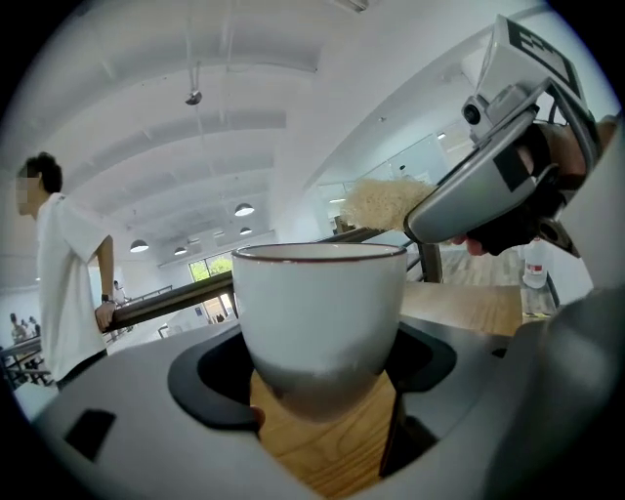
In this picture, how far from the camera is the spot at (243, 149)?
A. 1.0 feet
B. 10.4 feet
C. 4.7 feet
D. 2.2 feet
B

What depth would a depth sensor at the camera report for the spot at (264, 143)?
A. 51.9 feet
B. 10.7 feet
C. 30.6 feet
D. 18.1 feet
B

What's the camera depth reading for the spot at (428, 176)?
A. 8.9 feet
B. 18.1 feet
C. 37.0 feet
A

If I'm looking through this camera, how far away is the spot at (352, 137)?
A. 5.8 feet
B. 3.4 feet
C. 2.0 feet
A

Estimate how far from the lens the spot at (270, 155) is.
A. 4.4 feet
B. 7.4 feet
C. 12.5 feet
C

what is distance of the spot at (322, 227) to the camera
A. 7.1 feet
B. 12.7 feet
B

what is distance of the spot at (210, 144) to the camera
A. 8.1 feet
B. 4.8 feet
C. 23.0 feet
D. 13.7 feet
A

